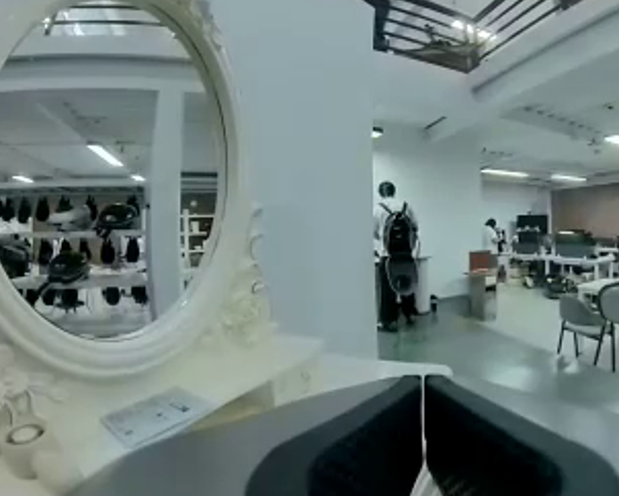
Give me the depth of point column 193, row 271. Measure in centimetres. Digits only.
62.0
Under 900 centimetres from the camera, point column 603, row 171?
yes
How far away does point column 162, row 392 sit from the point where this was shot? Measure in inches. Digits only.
19.1
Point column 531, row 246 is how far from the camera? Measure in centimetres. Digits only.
408.0
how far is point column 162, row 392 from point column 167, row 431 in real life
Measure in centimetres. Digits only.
8.8
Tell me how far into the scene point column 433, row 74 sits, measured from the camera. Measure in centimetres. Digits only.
276.6
